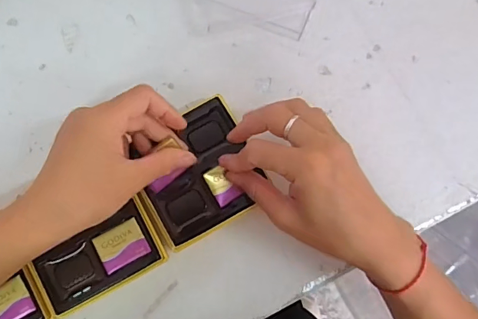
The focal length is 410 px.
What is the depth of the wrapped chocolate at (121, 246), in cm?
32.7
